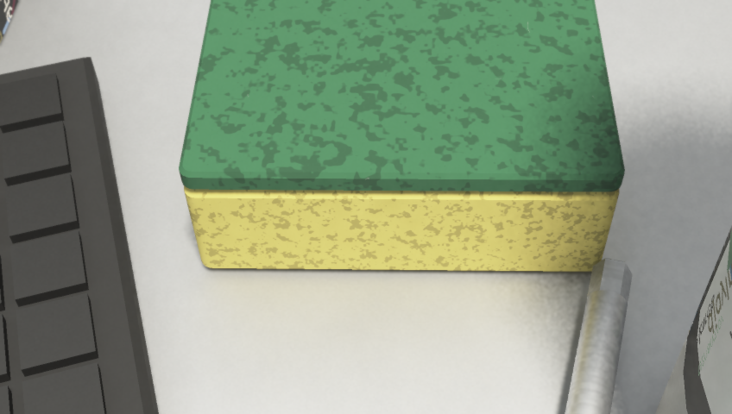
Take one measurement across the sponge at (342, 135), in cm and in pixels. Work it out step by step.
Physical size ≈ 9.9 cm
Endpoints: (185, 135), (618, 135)
Apparent size = 618 - 185 = 433 px
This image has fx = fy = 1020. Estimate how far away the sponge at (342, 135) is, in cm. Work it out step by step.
Depth = focal length × physical size / apparent size = 1020 × 9.9 / 433 = 23.3 cm
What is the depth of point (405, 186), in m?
0.228
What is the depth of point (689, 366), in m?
0.185
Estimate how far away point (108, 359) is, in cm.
22.4
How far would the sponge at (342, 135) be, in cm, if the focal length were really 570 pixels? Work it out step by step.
Depth = focal length × physical size / apparent size = 570 × 9.9 / 433 = 13.0 cm
